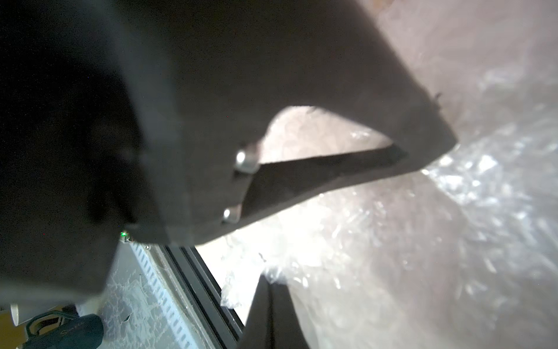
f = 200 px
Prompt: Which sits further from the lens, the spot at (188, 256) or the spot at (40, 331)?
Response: For the spot at (40, 331) versus the spot at (188, 256), the deeper object is the spot at (40, 331).

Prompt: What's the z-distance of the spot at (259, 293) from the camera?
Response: The picture puts the spot at (259, 293) at a depth of 0.078 meters.

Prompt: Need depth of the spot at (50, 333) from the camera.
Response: The distance from the camera to the spot at (50, 333) comes out to 0.374 meters.

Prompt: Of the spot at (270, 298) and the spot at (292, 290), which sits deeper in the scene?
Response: Between the spot at (270, 298) and the spot at (292, 290), the more distant from the lens is the spot at (292, 290).

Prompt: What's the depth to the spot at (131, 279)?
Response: From the lens, the spot at (131, 279) is about 0.348 meters away.

